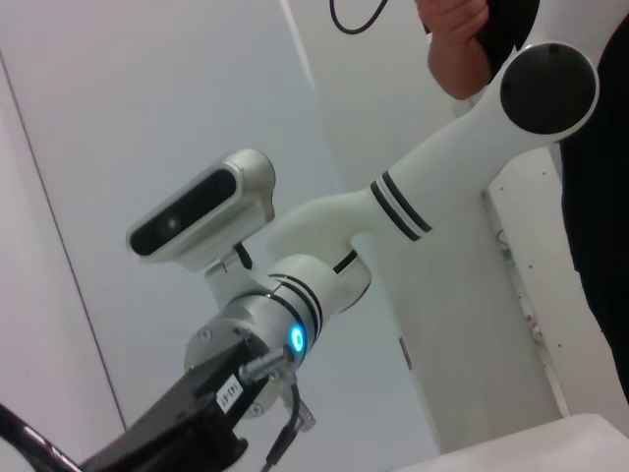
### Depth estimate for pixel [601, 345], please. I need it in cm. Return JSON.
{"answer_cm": 169.4}

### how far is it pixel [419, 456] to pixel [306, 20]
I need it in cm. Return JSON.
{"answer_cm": 150.5}

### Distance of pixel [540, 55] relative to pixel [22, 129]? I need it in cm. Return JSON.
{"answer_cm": 68.9}

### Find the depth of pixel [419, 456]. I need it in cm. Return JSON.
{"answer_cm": 77.5}

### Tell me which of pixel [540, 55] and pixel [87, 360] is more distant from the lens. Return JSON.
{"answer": "pixel [87, 360]"}

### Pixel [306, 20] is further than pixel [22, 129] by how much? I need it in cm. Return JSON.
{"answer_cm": 108.1}

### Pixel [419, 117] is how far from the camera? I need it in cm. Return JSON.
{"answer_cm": 186.7}

